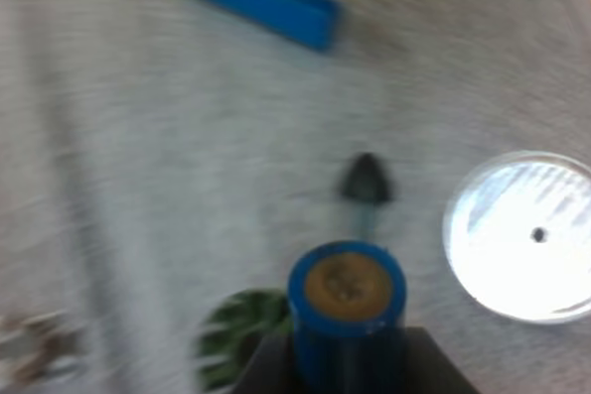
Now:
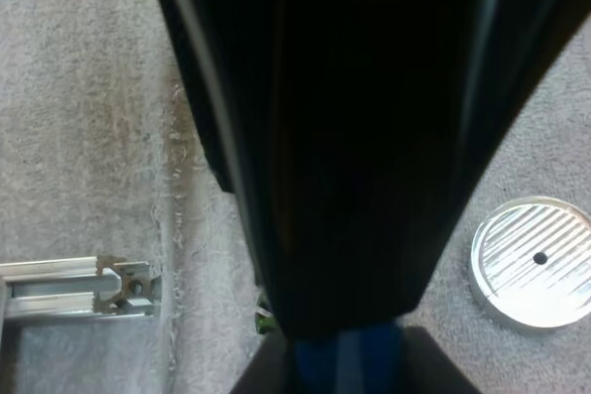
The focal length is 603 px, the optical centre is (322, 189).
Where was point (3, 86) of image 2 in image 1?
out of view
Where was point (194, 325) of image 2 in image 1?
[132, 381]
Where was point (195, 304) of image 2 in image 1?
[129, 354]
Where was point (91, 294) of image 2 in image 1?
out of view
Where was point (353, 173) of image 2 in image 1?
moved
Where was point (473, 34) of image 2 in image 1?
moved
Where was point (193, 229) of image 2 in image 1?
[113, 262]
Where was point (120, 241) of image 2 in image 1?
[30, 292]
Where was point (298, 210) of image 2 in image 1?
moved
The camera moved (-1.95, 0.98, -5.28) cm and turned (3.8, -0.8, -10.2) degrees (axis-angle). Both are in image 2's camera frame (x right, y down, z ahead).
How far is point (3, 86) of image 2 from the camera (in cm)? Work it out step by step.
Match in image 1: out of view, so can't triangulate
Estimated depth ≈ 32.0 cm
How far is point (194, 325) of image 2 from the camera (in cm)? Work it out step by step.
Match in image 1: (132, 381)
Lens distortion: small
Without the rotation = (132, 381) rotated by (-3.8, 0.8, 10.2) degrees = (102, 388)
Disparity in x = 102 - 194 = -92 px
Pixels from centre = 102 - 322 = -220 px
Depth = (focal length * move right - pixels from centre * move ahead) / disparity = (603 * (-1.95) - (-220) * (-5.28)) / (-92) = (-1175.85 - 1161.6) / (-92) = -2337.45 / (-92) = 25.4 cm
